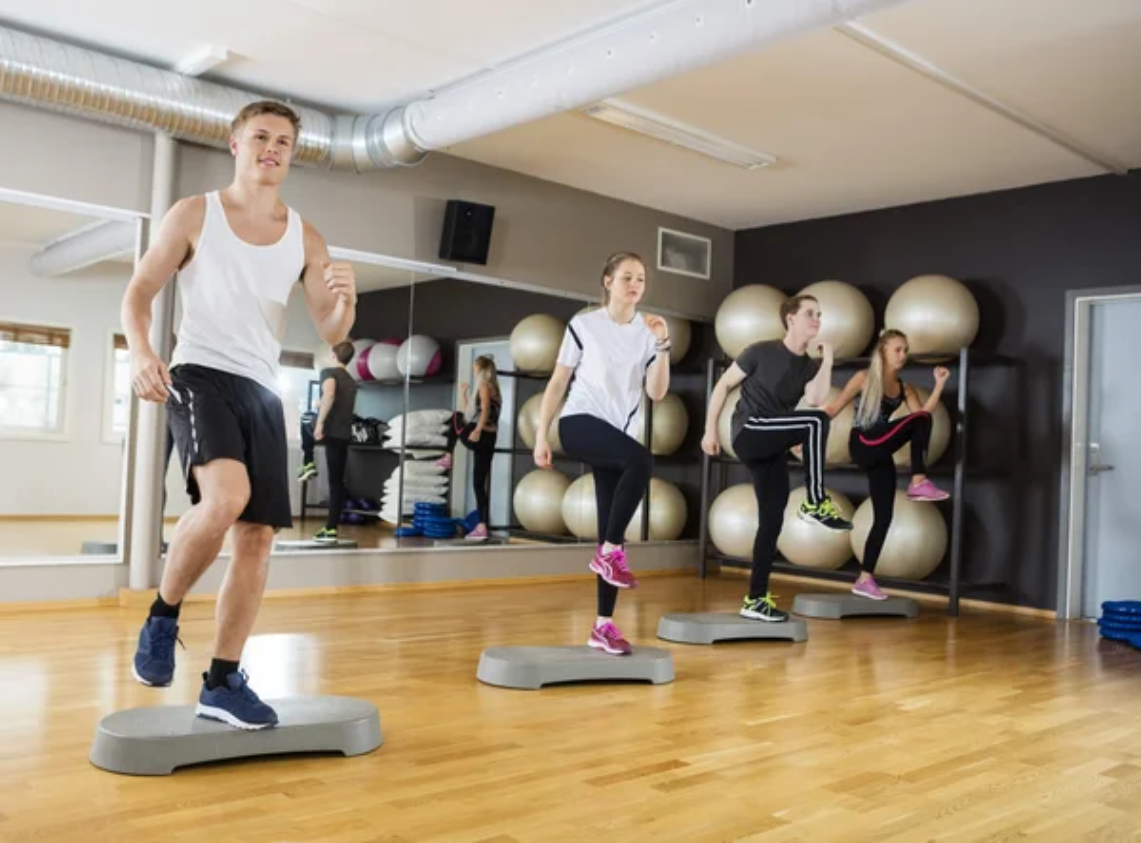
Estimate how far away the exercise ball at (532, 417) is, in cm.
673.8
